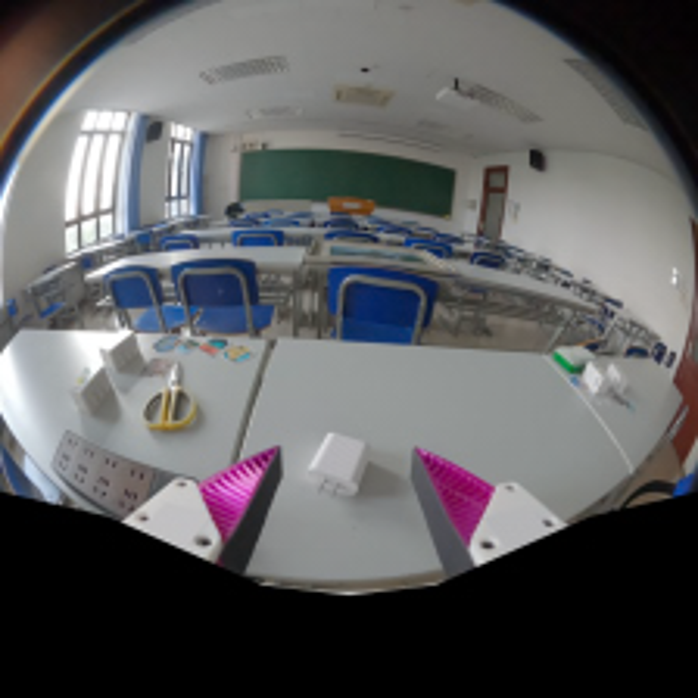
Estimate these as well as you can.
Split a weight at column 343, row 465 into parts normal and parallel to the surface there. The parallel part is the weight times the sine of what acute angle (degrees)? 6°.
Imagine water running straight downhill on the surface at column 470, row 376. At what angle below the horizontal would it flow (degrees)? 0°.
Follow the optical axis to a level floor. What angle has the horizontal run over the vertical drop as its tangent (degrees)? 59°.
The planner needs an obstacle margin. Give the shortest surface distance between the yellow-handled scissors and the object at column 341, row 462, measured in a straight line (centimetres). 16.5cm.
